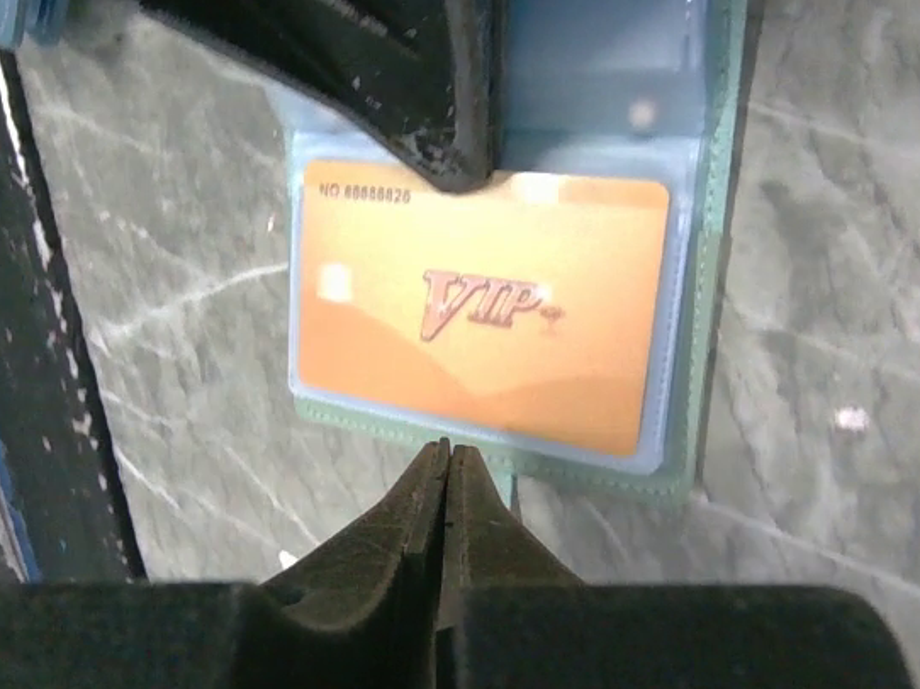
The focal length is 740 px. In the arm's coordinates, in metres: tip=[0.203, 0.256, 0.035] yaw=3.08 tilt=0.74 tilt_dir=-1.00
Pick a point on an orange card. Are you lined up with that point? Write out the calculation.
Orange card: at (481, 296)
Spot straight below the gripper: (490, 432)
Gap right in the picture ~ -0.003 m
Gap up in the picture ~ 0.031 m
Picture right, in the arm's axes = (cos(yaw), sin(yaw)) = (cos(3.08), sin(3.08)) = (-0.998, 0.062)
Picture up, in the arm's axes = (-sin(yaw), cos(yaw)) = (-0.062, -0.998)
Move = gap right * picture right + gap up * picture up = -0.003 * (-0.998, 0.062) + 0.031 * (-0.062, -0.998) = (0.001, -0.031) m
New position = tip + move = (0.203, 0.256) + (0.001, -0.031) = (0.204, 0.225) m
Length of the move = sqrt(0.001**2 + (-0.031)**2) = 0.031 m
Lined up (within 0.02 m)? 0.031 >= 0.02, so no
